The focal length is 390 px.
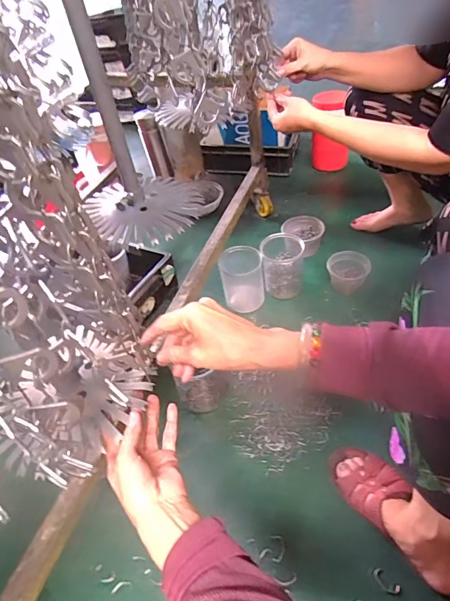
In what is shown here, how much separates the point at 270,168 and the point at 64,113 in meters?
0.762

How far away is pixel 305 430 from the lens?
74.4 centimetres

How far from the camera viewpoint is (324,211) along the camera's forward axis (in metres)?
1.185

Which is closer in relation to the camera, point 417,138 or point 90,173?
point 417,138

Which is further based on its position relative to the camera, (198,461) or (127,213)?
(198,461)

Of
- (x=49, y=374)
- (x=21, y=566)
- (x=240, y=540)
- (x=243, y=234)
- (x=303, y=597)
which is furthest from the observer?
(x=243, y=234)

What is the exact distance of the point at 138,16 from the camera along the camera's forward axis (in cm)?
62.9

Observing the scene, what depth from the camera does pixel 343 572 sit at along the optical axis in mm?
589

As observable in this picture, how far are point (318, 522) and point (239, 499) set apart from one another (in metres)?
0.132

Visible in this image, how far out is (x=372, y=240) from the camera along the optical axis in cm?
108.9

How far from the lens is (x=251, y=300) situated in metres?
0.989

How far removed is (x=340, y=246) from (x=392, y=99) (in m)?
0.400

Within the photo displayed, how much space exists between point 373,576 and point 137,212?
2.100 feet

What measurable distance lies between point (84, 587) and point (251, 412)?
37.6cm

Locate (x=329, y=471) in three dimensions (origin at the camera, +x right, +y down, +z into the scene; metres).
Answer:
(0.179, 0.289, 0.677)

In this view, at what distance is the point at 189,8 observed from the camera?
0.600m

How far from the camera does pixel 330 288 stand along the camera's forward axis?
100.0 cm

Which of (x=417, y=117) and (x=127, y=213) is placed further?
(x=417, y=117)

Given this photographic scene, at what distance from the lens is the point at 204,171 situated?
4.880 ft

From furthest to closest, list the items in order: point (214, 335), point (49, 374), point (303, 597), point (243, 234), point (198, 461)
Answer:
point (243, 234) > point (198, 461) > point (303, 597) > point (214, 335) > point (49, 374)

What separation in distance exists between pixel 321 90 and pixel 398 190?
0.501 meters

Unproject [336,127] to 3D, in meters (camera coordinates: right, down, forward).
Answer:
(0.203, -0.315, 0.687)

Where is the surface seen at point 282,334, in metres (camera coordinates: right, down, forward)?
(0.056, 0.033, 0.384)
